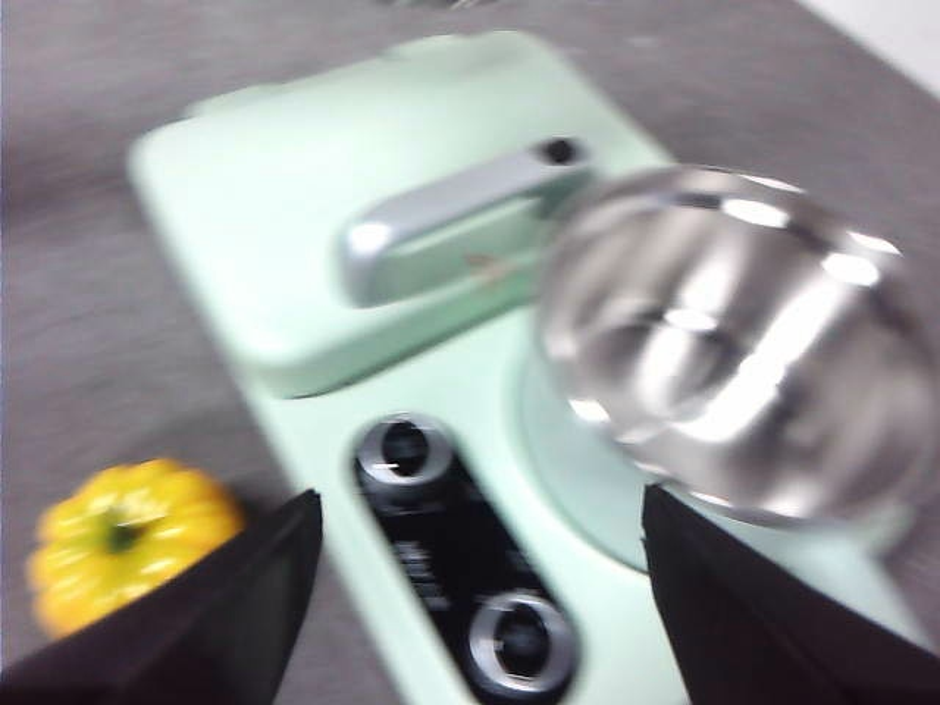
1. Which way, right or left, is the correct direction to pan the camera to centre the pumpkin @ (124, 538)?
Left
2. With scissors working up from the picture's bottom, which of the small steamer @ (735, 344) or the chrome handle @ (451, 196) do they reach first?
The small steamer
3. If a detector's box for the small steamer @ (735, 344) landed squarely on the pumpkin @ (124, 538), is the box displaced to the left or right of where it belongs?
Left
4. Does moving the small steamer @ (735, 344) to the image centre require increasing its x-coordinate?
No
